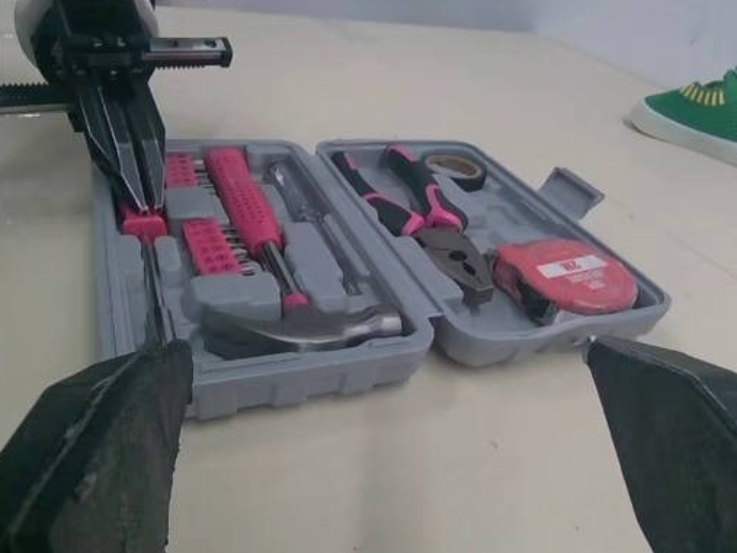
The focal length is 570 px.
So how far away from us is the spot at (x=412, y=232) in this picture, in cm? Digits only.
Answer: 29.1
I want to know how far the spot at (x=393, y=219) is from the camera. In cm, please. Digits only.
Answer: 29.6
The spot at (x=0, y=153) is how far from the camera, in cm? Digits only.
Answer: 32.2
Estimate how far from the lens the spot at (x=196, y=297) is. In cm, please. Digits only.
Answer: 21.8
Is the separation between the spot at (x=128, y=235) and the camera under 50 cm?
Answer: Yes
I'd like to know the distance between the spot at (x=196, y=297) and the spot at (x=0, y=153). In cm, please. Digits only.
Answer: 19.5
